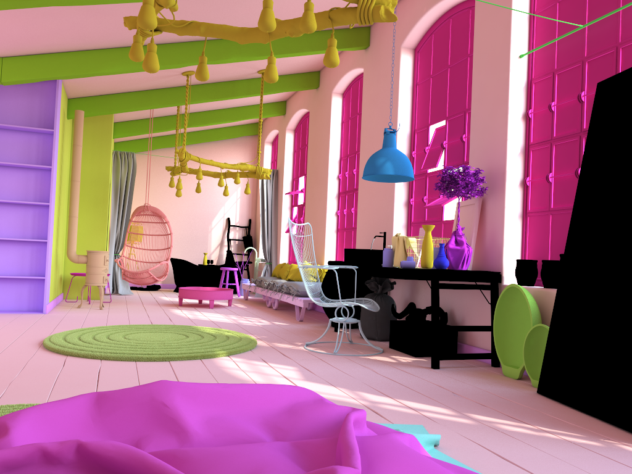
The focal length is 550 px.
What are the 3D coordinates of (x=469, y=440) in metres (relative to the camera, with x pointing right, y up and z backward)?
(0.75, -0.97, -2.68)

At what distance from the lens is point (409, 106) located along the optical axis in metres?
6.80

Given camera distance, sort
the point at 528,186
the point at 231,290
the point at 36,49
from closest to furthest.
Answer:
the point at 528,186, the point at 36,49, the point at 231,290

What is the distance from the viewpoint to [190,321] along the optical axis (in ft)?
22.4

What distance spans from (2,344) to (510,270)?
175 inches

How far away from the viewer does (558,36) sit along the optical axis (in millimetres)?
4581

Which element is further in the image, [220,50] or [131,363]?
[220,50]

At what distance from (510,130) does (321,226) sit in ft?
15.1

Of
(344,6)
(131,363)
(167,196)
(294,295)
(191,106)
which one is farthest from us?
(167,196)

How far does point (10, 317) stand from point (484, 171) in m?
5.56

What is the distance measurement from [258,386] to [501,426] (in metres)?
1.82

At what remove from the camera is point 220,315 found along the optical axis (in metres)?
7.71

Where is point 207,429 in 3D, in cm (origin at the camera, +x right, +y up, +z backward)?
(-29, -49, -145)

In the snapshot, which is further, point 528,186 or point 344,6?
point 344,6

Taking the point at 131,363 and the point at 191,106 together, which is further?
the point at 191,106

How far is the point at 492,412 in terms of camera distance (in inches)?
127

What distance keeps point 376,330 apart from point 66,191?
5.69 meters

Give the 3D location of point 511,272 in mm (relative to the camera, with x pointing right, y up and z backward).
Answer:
(1716, -255, -4794)

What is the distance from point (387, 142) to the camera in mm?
5467

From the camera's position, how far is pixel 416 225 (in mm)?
6610

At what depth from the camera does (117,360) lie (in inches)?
167

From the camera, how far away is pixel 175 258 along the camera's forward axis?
11536 millimetres

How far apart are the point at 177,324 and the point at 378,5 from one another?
4107 mm
